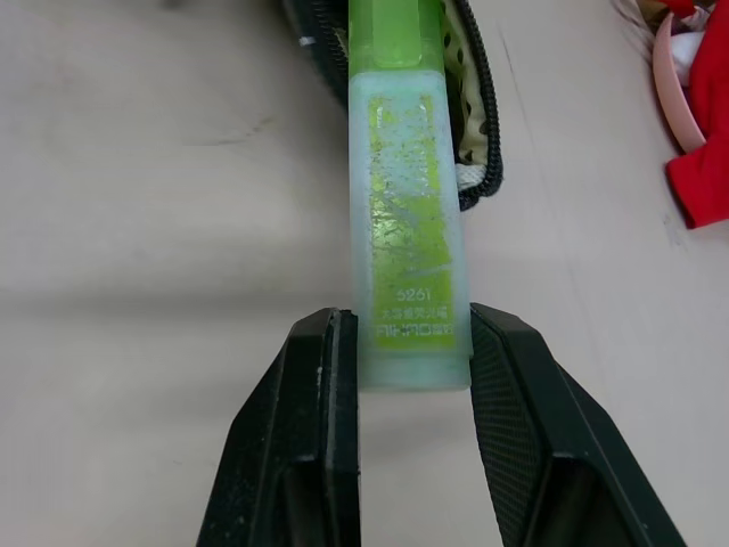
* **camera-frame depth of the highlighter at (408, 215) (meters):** 0.10
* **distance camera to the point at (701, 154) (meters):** 0.38
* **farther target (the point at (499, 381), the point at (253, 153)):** point at (253, 153)
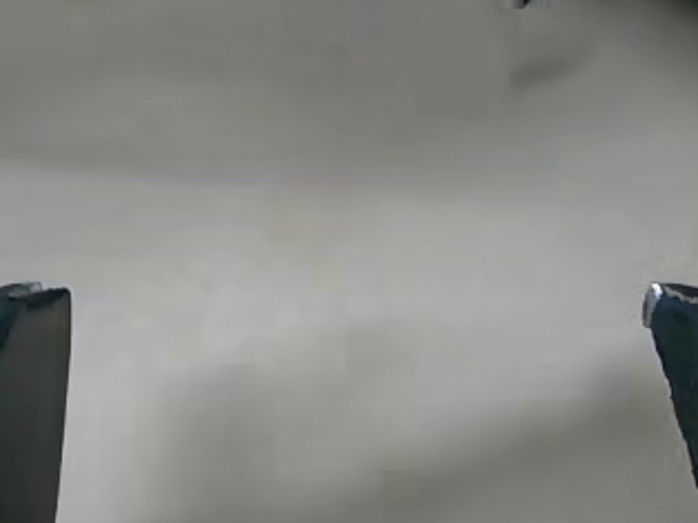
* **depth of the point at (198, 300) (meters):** 0.16
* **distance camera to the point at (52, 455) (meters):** 0.09
